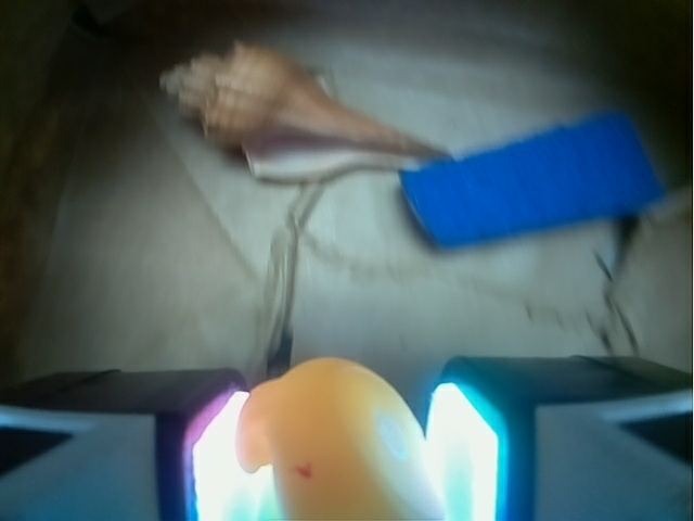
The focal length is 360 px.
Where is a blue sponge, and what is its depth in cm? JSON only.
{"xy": [532, 179], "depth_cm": 9.3}
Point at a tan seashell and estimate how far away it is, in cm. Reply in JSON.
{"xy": [285, 113], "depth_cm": 9.8}
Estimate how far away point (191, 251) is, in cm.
11.8
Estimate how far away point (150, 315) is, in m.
0.119
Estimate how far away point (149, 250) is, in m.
0.119
